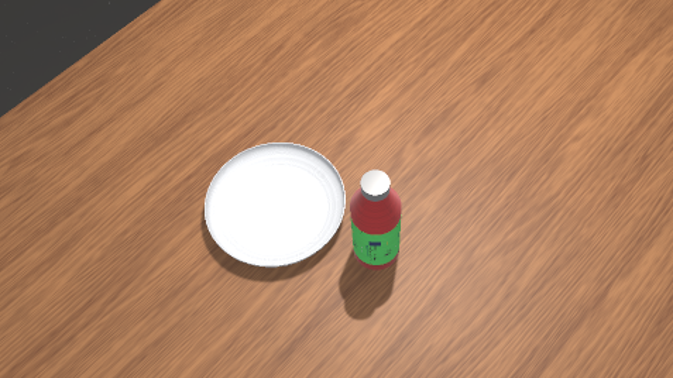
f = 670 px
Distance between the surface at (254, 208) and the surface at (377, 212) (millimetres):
214 mm
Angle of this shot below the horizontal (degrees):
59 degrees
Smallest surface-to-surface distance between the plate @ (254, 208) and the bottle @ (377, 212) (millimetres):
21 mm
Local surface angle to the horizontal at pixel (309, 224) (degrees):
0 degrees
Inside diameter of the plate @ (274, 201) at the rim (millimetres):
174 mm
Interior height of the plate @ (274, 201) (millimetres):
20 mm
